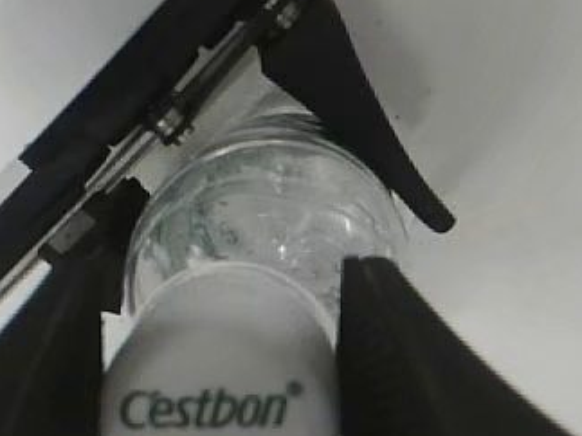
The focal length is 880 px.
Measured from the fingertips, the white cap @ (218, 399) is 1.1 cm away.
